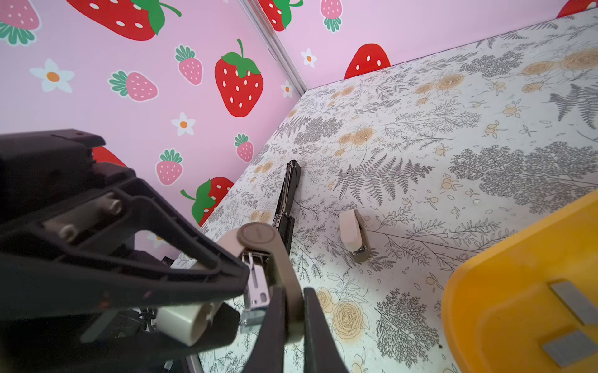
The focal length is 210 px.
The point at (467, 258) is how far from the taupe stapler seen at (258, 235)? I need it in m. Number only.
0.222

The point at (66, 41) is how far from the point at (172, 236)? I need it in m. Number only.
0.644

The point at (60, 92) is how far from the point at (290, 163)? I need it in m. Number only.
0.526

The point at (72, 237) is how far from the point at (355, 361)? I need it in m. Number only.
0.254

